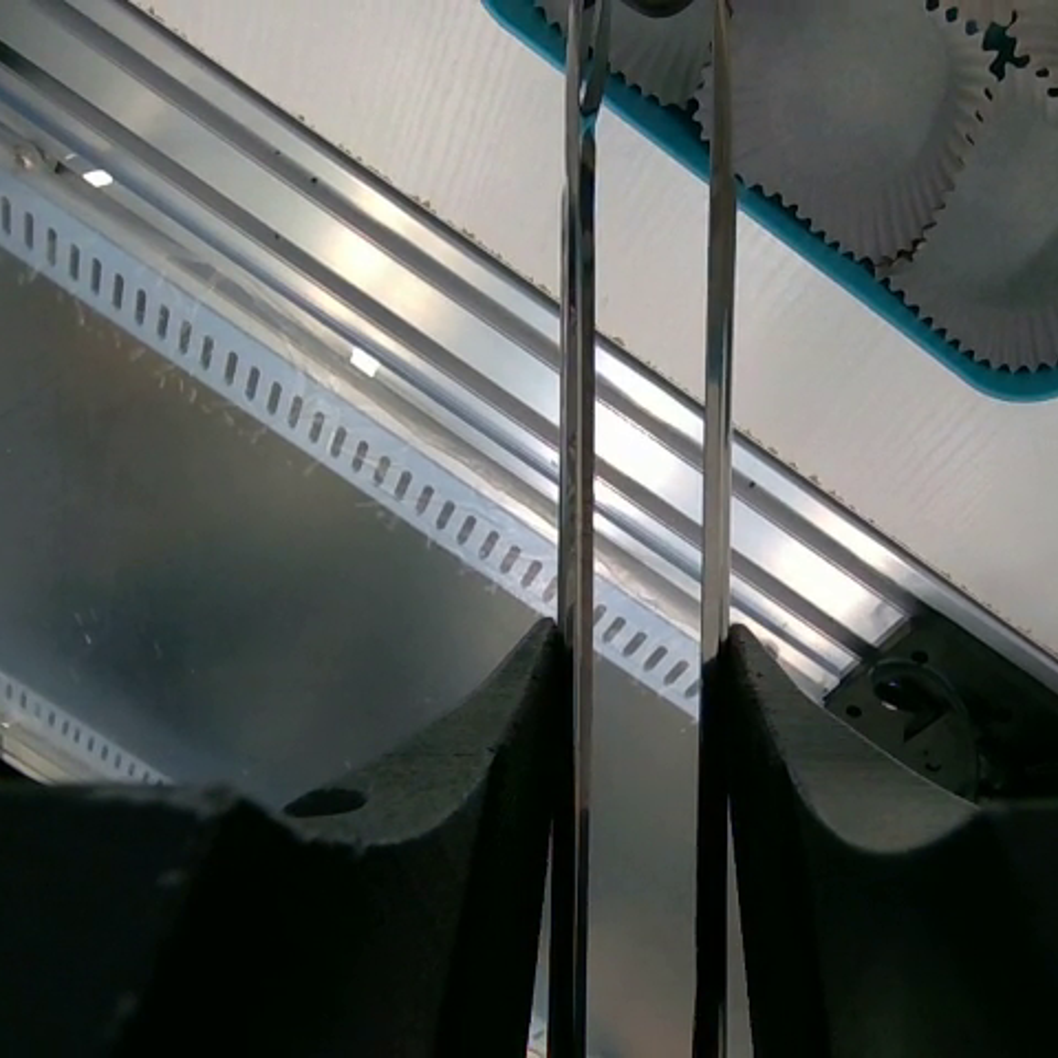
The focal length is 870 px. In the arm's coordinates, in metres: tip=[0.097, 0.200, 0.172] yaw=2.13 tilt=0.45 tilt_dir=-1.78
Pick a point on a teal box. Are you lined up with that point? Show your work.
Teal box: at (668, 126)
Going straight down, the gripper lands at: (814, 331)
Gap right in the picture ≈ -0.035 m
Gap up in the picture ≈ 0.065 m
Picture right, in the arm's axes = (cos(yaw), sin(yaw)) = (cos(2.13), sin(2.13)) = (-0.531, 0.848)
Picture up, in the arm's axes = (-sin(yaw), cos(yaw)) = (-0.848, -0.531)
Move = gap right · picture right + gap up · picture up = -0.035 · (-0.531, 0.848) + 0.065 · (-0.848, -0.531) = (-0.037, -0.064) m
New position = tip + move = (0.097, 0.200) + (-0.037, -0.064) = (0.060, 0.136) m
Distance to move = √((-0.037)² + (-0.064)²) = 0.074 m
Lined up (within 0.02 m)? 0.074 ≥ 0.02, so no
